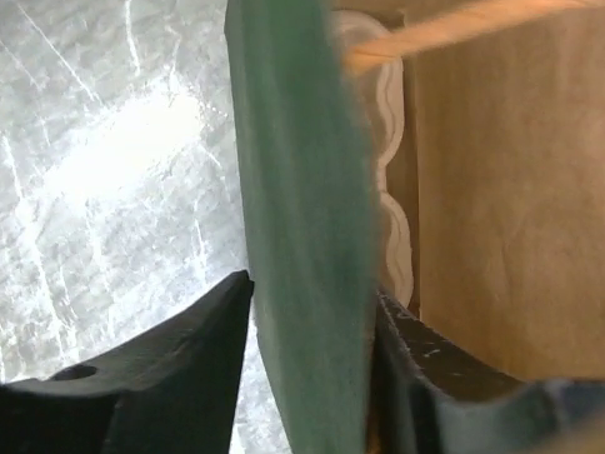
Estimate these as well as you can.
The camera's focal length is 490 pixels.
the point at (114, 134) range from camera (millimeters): 332
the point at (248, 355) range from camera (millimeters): 370
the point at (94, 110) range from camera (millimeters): 328
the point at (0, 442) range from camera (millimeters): 44
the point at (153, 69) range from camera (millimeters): 331
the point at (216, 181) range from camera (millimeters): 348
